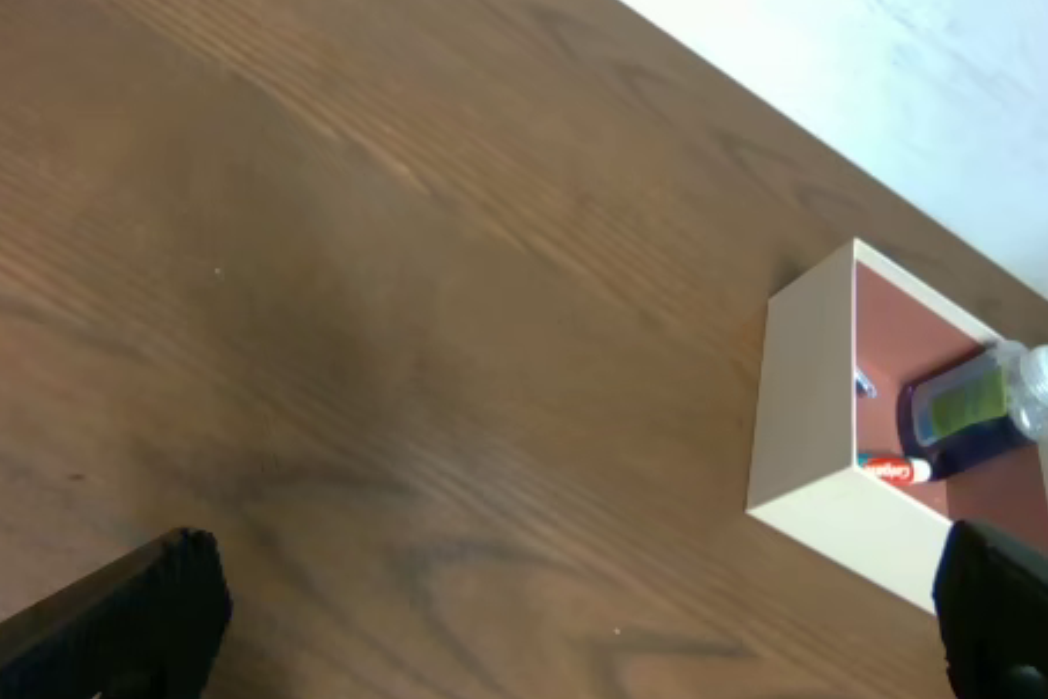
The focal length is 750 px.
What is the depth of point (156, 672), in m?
0.082
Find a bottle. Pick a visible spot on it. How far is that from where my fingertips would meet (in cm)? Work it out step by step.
Where the fingertips would meet: pixel (555, 564), depth: about 9.5 cm
Bottle: pixel (982, 408), depth: about 52.6 cm
Ahead = object depth - fingertip depth = 52.6 - 9.5 = 43.1 cm
Right of the fingertips: about 29.6 cm
Down from the fingertips: about 4.4 cm
Distance = sqrt(ahead^2 + right^2 + down^2) = sqrt(43.1^2 + 29.6^2 + 4.4^2) = 52.5 cm
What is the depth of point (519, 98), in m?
0.570
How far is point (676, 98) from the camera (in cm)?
67.6
